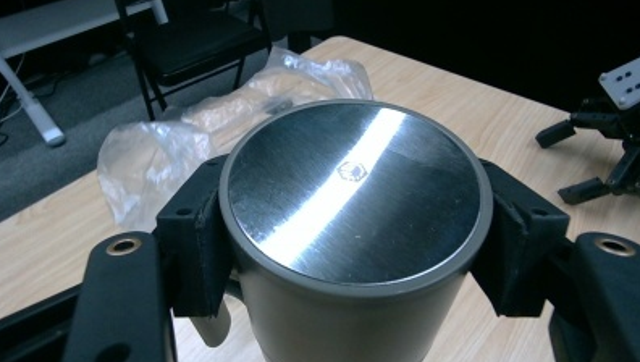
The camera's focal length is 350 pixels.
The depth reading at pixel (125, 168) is 11.9 inches.
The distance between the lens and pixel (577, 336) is 2.5 inches.
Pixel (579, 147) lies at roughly 17.7 inches from the camera.
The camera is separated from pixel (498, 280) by 3.1 inches.
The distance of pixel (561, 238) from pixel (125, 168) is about 12.5 inches.
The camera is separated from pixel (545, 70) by 41.5 inches.
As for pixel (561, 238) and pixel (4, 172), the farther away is pixel (4, 172).
